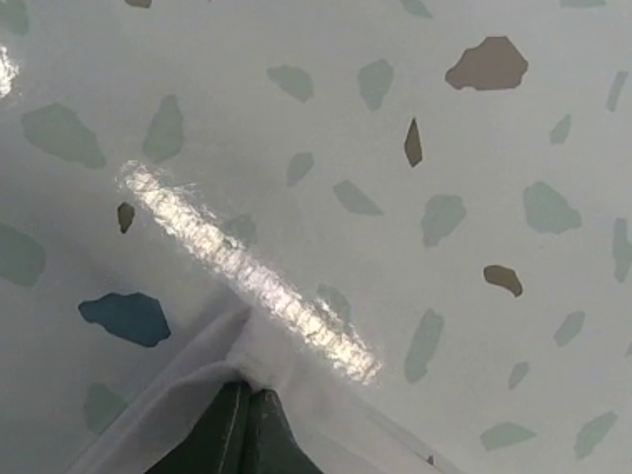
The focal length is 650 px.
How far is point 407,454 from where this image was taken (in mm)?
171

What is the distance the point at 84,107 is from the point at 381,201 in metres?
0.07

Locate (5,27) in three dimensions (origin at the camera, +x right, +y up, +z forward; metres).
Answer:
(-0.058, 0.039, 0.122)

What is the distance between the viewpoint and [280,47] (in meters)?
0.14

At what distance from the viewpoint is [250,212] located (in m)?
0.14

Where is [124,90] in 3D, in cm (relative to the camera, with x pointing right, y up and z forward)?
(-3.9, 2.9, 13.2)

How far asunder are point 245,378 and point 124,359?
0.03 metres

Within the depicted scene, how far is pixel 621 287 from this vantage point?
7.44 inches

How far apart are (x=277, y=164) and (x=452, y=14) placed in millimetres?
55

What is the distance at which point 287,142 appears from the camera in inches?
5.75

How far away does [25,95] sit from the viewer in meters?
0.12

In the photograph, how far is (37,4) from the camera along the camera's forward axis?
0.12 m

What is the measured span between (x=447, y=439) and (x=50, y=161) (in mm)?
122

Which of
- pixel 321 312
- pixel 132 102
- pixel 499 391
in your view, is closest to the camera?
pixel 132 102

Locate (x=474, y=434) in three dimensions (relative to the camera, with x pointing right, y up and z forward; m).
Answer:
(0.044, -0.055, 0.178)

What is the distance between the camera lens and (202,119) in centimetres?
13.8

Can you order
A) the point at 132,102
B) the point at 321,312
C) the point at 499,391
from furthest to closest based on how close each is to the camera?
the point at 499,391
the point at 321,312
the point at 132,102

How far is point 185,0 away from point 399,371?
100mm

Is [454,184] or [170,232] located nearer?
[170,232]

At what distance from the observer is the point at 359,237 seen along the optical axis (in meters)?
0.16

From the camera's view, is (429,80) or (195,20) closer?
(195,20)

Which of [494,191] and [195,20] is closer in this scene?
[195,20]

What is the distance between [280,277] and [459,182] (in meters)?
0.05
